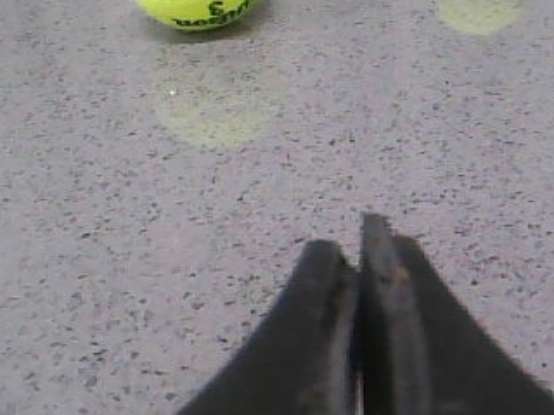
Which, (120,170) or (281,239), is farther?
(120,170)

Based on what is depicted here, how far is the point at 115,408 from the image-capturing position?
0.719 feet

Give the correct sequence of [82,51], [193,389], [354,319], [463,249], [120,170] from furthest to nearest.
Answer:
1. [82,51]
2. [120,170]
3. [463,249]
4. [193,389]
5. [354,319]

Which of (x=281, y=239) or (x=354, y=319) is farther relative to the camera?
(x=281, y=239)

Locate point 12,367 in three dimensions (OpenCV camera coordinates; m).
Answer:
(-0.068, 0.041, 0.238)

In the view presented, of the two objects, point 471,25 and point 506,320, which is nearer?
point 506,320

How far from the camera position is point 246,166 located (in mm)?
308

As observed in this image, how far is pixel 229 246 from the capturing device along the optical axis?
268mm

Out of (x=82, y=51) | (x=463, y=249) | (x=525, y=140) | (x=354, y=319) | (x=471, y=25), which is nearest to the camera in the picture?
(x=354, y=319)

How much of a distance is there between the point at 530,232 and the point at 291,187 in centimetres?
8.3

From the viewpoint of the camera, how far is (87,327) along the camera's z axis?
246 millimetres

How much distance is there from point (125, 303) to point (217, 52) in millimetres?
180

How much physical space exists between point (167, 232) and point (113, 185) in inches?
1.62

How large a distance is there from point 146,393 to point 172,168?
0.360ft

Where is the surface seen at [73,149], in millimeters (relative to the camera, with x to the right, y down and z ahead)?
(-78, -23, 338)

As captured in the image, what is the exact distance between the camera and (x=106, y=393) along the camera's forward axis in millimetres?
224

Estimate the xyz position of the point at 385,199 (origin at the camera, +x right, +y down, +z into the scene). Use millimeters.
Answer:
(35, -2, 277)

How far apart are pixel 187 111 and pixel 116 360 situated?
143mm

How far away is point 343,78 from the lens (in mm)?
359

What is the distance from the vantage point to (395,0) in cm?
43.0

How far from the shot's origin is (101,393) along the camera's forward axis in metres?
0.224

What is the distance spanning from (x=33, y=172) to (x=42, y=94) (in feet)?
0.237

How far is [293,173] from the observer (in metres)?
0.300
